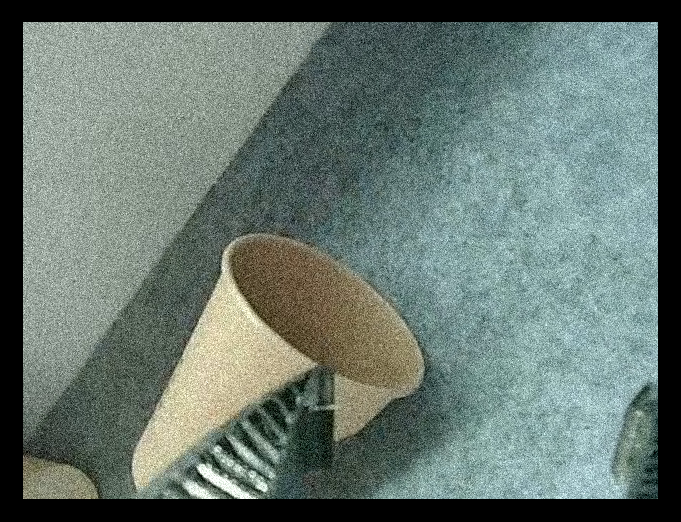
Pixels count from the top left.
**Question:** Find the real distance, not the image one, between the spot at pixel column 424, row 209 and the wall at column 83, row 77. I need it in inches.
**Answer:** 5.8 inches

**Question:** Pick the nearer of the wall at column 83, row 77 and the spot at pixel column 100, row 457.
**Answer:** the wall at column 83, row 77

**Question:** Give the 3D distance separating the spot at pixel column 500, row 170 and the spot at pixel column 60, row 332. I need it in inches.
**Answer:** 9.4 inches

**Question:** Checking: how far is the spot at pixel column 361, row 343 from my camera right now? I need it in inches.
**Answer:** 9.0 inches

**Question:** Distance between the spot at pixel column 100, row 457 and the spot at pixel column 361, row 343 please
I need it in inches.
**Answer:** 6.6 inches

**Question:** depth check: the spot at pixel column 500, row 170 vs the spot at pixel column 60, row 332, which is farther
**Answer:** the spot at pixel column 60, row 332

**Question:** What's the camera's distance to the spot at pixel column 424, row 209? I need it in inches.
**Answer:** 9.4 inches

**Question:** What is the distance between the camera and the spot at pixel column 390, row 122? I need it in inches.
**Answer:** 10.3 inches

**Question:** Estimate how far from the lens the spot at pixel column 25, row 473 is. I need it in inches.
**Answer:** 11.2 inches

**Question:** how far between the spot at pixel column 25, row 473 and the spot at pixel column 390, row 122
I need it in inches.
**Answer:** 8.6 inches

